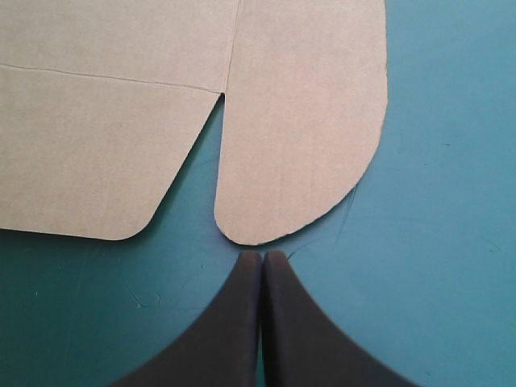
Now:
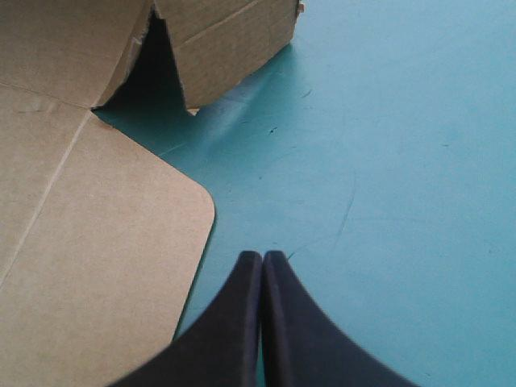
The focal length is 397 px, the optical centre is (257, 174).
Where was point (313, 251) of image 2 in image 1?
[313, 250]
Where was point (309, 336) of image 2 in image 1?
on the gripper
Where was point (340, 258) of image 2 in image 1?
[340, 257]
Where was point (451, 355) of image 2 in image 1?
[451, 355]
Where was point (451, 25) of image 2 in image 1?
[451, 24]
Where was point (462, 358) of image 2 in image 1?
[462, 357]
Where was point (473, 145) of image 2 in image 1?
[474, 144]
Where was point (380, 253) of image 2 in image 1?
[380, 252]
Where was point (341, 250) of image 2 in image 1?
[341, 249]
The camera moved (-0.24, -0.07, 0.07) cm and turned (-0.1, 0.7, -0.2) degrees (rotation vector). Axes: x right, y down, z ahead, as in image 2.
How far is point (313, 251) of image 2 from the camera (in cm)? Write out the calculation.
Match in image 1: (313, 250)
Lens distortion: small
Corrected for the turn = (313, 250) rotated by (0.1, -0.7, 0.2) degrees = (308, 249)
Disparity in x = 308 - 313 = -5 px, too small to triangulate
Depth: about 20.5 cm
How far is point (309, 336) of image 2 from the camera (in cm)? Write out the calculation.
Match in image 1: it moves with the camera, so can't triangulate
Depth: about 7.5 cm
